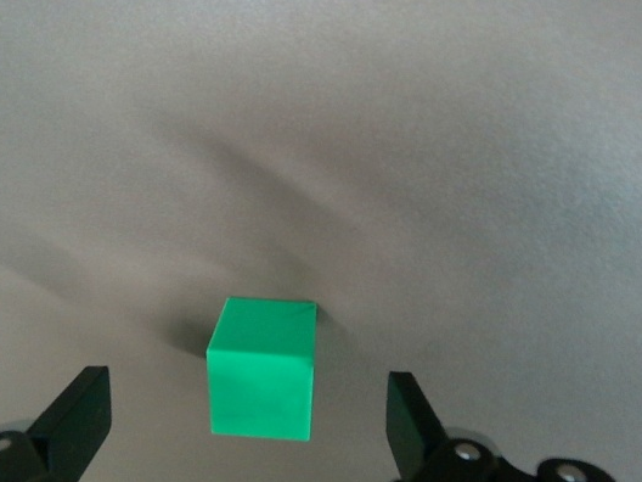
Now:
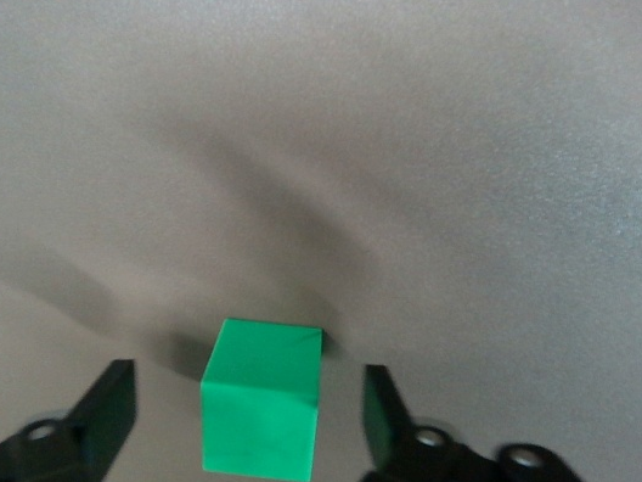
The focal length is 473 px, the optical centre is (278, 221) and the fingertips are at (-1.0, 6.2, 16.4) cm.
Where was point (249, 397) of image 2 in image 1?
[250, 364]
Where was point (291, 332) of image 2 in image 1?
[288, 307]
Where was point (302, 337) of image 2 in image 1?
[298, 311]
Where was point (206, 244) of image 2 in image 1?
[206, 228]
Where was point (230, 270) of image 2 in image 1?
[230, 252]
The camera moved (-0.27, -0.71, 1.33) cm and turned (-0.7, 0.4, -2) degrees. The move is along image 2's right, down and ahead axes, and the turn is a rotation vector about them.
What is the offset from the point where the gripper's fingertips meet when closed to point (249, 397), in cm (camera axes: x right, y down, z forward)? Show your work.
Same point in image 1: (250, 364)
Lens distortion: small
Corrected for the turn = (250, 364) rotated by (0.7, -0.4, 2) degrees = (242, 357)
Parallax in y = 357 − 397 = -40 px
Pixels from centre = 357 − 221 = 136 px
Depth = (focal length × move down − pixels from centre × move ahead) / parallax = (473 × (-0.71) − 136 × 1.33) / (-40) = (-335.83 − 180.88) / (-40) = -516.71 / (-40) = 12.9 cm
Right of the camera = (x − centre x) × depth / focal length = (249 − 278) × 12.9 / 473 = -0.8 cm
Down from the camera = (y − centre y) × depth / focal length = (397 − 221) × 12.9 / 473 = 4.8 cm
Offset = (right, down, depth) − fingertips = (-0.8, 4.8, 12.9) − (-1.0, 6.2, 16.4) = (0.2, -1.4, -3.5) cm
Is that point where the fingertips would close? maybe
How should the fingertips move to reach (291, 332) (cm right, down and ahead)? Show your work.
Same point in image 1: (288, 307)
Lens distortion: small
Corrected for the turn = (288, 307) rotated by (0.7, -0.4, 2) degrees = (282, 301)
Parallax in y = 301 − 332 = -31 px
Pixels from centre = 301 − 221 = 80 px
Depth = (focal length × move down − pixels from centre × move ahead) / parallax = (473 × (-0.71) − 80 × 1.33) / (-31) = (-335.83 − 106.4) / (-31) = -442.23 / (-31) = 14.3 cm
Right of the camera = (x − centre x) × depth / focal length = (291 − 278) × 14.3 / 473 = 0.4 cm
Down from the camera = (y − centre y) × depth / focal length = (332 − 221) × 14.3 / 473 = 3.4 cm
Offset = (right, down, depth) − fingertips = (0.4, 3.4, 14.3) − (-1.0, 6.2, 16.4) = (1.4, -2.8, -2.1) cm
Is that point where the fingertips would close? no
